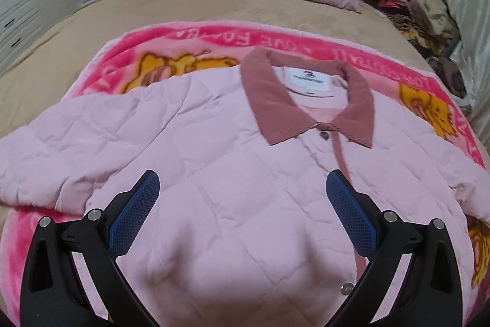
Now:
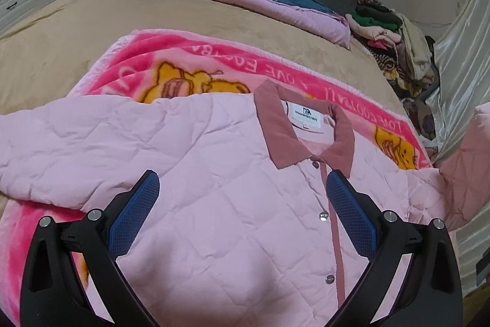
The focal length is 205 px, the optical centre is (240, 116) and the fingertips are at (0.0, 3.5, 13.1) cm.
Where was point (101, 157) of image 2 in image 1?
[72, 154]
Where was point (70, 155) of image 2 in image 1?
[49, 156]
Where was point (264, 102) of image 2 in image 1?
[250, 70]
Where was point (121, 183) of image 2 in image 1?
[83, 178]
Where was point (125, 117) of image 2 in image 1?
[97, 111]
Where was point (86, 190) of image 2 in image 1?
[55, 187]
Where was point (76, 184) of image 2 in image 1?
[49, 182]
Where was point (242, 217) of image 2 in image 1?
[220, 210]
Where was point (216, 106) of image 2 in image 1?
[193, 84]
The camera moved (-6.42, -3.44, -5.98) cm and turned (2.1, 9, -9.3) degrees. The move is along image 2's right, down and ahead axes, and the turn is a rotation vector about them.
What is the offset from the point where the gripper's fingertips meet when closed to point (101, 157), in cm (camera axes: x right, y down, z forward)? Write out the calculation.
Match in image 1: (72, 154)
Lens distortion: too large to triangulate
Depth by eye ~ 20.4 cm
Right of the camera ~ -17.1 cm
Down from the camera ~ 5.0 cm
Offset = (right, down, depth) - fingertips = (-17.1, 5.0, 20.4) - (0.0, 3.5, 13.1) = (-17.1, 1.5, 7.3) cm
Would the fingertips close on that exact spot? no
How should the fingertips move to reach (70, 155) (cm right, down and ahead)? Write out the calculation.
Match in image 1: (49, 156)
Lens distortion: too large to triangulate
Depth by eye ~ 18.5 cm
Right of the camera ~ -21.3 cm
Down from the camera ~ 4.8 cm
Offset = (right, down, depth) - fingertips = (-21.3, 4.8, 18.5) - (0.0, 3.5, 13.1) = (-21.3, 1.3, 5.4) cm
Would the fingertips close on that exact spot? no
